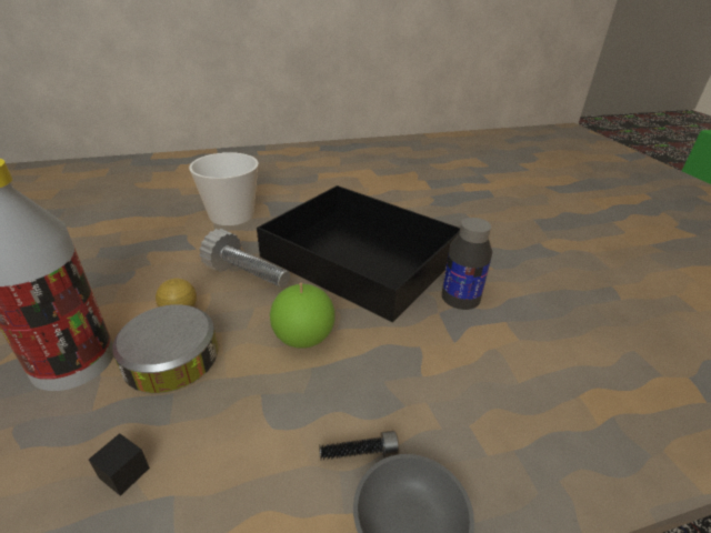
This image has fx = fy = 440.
Prompt: Report the depth value at the can at (x=166, y=349). No need to be exact.
Response: 15 inches

Prompt: Tell me whether the bottle at (x=468, y=264) is closer to the camera than the block at (x=119, y=463). True or false?
Response: false

Prompt: How much more distant from the viewpoint is the bolt at (x=227, y=253) than the surface at (x=494, y=453)? No need to be exact.
Response: 6 inches

Prompt: Going by depth from the camera, is the surface at (x=127, y=339) the nearer one relative to the surface at (x=299, y=277)? True or false?
Response: true

Prompt: 40 inches — is the surface at (x=436, y=259) closer than that to the camera? True or false?
Response: true

Prompt: How far does the camera sit from the surface at (x=379, y=242)? No need to be exact.
Response: 23 inches

Prompt: Work out how far the surface at (x=227, y=173) is from the camera's viewpoint. No need to be exact.
Response: 26 inches

